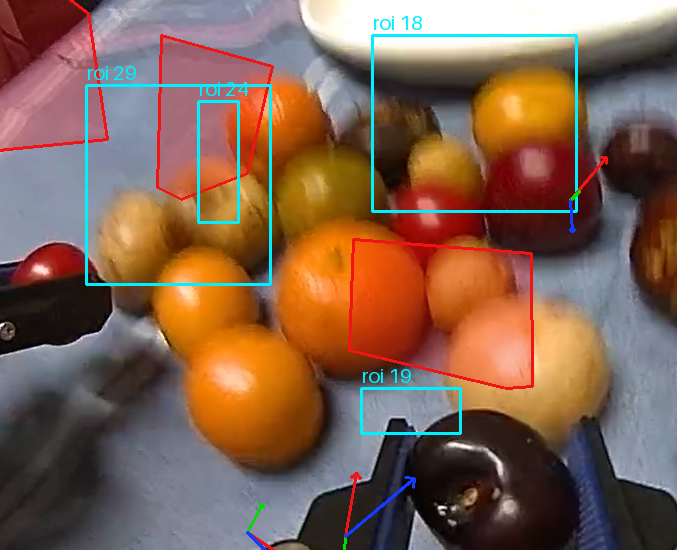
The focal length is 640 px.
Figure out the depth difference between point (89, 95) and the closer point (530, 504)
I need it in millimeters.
by 347 mm

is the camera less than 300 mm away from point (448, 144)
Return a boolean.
True

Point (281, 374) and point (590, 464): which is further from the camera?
Point (281, 374) is farther.

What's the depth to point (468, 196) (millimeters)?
About 198 mm.

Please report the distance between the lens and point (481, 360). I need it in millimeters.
The camera is 149 mm from point (481, 360).

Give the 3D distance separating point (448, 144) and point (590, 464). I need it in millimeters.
Looks like 146 mm.

